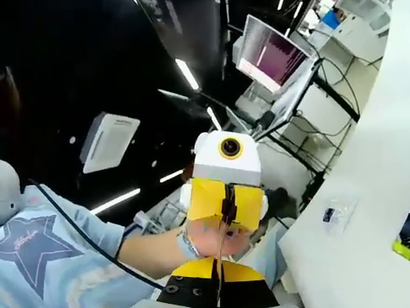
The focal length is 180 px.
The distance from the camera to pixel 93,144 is 201.3 centimeters.
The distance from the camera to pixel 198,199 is 10.3 centimeters.
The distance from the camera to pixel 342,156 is 25.8 centimeters.
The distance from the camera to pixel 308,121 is 153.8 centimeters.
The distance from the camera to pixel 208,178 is 19.8 centimeters.
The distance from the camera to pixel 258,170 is 19.5 centimeters.
